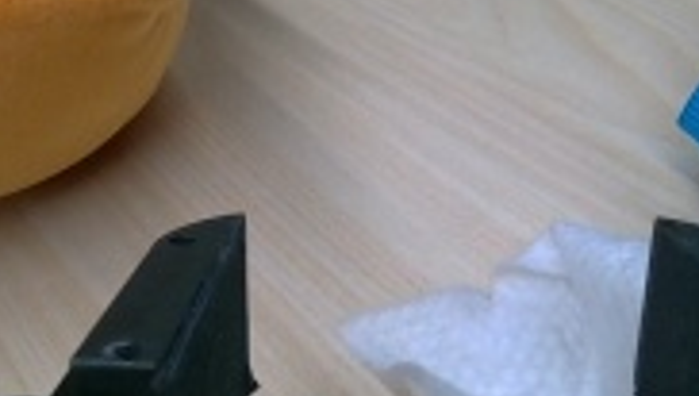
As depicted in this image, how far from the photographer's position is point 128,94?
184mm

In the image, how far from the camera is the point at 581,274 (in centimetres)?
15.2

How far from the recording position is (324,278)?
0.614 ft

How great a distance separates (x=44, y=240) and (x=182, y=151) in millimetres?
40

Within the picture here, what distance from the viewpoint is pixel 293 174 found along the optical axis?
0.208 m

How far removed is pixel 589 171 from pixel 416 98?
1.94 inches

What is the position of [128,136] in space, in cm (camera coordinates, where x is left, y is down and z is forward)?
(5.9, -1.6, 22.3)

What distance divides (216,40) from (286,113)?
0.039 metres

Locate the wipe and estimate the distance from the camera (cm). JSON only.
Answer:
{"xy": [551, 390], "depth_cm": 13.9}

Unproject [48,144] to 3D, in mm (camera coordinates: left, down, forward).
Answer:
(65, -12, 183)

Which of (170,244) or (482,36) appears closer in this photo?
(170,244)

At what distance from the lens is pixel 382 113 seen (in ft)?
0.716

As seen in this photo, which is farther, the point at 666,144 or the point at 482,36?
the point at 482,36

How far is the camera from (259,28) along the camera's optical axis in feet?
0.807

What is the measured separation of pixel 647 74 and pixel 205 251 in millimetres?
160

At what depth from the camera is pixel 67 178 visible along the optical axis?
0.216 m

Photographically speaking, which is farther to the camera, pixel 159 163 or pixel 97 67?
pixel 159 163

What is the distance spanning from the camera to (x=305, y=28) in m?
0.244
